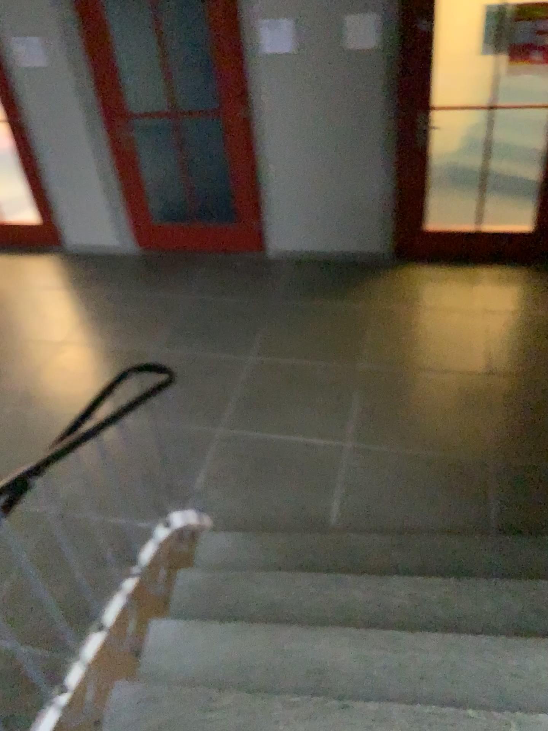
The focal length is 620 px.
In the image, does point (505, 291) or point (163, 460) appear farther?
point (505, 291)

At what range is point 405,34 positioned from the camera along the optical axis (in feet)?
12.8

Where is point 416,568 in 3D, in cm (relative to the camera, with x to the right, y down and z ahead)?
(57, 83, 243)

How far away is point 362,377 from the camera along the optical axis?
12.3 ft

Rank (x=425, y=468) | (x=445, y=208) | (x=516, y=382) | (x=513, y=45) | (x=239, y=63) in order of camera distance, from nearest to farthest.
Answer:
(x=425, y=468) → (x=516, y=382) → (x=513, y=45) → (x=239, y=63) → (x=445, y=208)

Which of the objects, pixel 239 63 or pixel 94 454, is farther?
pixel 239 63

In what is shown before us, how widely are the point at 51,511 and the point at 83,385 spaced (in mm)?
1079

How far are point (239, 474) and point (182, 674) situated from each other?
4.57ft

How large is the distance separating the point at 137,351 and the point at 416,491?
2.13 meters

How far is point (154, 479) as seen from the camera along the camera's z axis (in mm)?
3246

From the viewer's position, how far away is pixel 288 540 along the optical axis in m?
2.71

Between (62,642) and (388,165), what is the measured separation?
3593mm

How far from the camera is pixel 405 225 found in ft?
15.3

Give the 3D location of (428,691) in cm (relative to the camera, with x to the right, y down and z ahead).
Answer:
(45, 97, 179)

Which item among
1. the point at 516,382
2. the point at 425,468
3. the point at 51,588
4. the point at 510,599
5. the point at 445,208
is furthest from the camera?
the point at 445,208

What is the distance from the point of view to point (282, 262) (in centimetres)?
493

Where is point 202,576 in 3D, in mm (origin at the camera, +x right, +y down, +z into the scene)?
(-276, 862, 2422)

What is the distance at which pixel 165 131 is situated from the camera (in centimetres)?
467

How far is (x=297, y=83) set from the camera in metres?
4.16

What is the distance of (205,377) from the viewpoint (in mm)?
3912

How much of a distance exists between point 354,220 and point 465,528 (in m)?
2.66

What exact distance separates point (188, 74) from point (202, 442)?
267 cm

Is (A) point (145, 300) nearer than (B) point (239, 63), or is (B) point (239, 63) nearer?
(B) point (239, 63)
